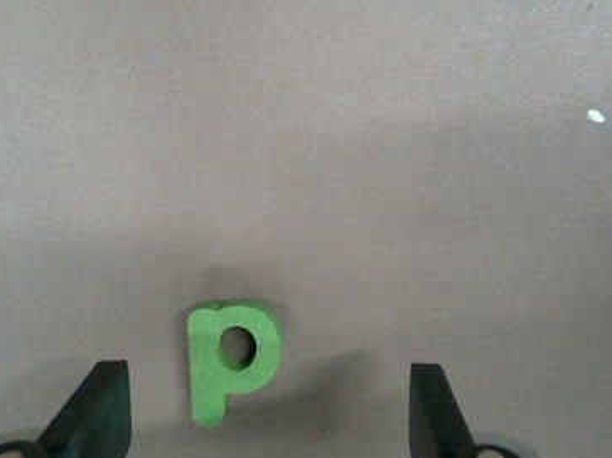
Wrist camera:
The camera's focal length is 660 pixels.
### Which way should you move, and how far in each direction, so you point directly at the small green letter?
left by 0.013 metres; up by 0.005 metres

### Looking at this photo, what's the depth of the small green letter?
around 0.174 metres

